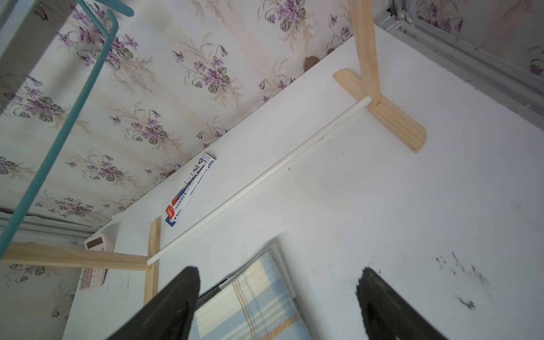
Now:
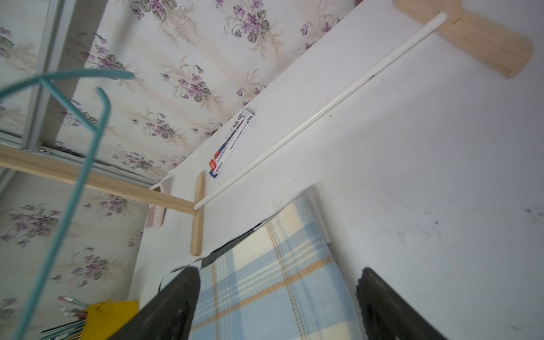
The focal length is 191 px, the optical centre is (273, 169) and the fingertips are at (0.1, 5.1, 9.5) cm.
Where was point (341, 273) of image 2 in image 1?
[308, 330]
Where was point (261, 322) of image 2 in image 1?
out of view
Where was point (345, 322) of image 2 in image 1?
out of view
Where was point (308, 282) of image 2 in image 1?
out of view
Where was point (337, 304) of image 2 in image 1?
out of view
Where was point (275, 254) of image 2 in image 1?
[243, 315]
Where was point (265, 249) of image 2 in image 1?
[232, 310]
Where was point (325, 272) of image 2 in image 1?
[293, 332]
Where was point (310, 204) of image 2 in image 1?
[276, 259]
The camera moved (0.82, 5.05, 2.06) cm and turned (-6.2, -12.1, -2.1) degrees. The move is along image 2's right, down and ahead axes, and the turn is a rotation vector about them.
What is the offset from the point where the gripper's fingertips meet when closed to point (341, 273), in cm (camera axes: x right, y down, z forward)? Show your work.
Same point in image 1: (308, 330)
Lens distortion: small, but non-square pixels can throw off triangulation
Estimated depth ≈ 22.3 cm
Right of the camera ≈ 8.0 cm
Down from the camera ≈ 11.4 cm
Offset = (right, down, depth) - fingertips = (8.0, 11.4, 22.3) - (0.1, 5.1, 9.5) = (7.9, 6.3, 12.8) cm
Between the fingers? no
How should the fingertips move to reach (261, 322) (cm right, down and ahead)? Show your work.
Same point in image 1: out of view, so can't triangulate
Estimated depth ≈ 25.8 cm
Right of the camera ≈ -1.6 cm
Down from the camera ≈ 19.4 cm
Offset = (right, down, depth) - fingertips = (-1.6, 19.4, 25.8) - (0.1, 5.1, 9.5) = (-1.7, 14.3, 16.3) cm
Between the fingers? no
